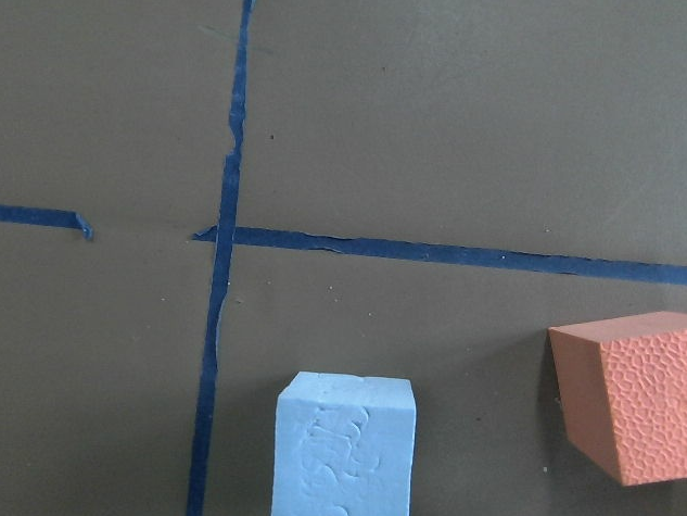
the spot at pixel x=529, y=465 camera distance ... 0.265 meters
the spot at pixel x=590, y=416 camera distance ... 0.226 meters
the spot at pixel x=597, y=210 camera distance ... 0.267 meters
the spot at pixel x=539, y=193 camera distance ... 0.270 meters
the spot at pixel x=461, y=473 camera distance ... 0.268 meters
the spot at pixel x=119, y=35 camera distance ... 0.289 meters
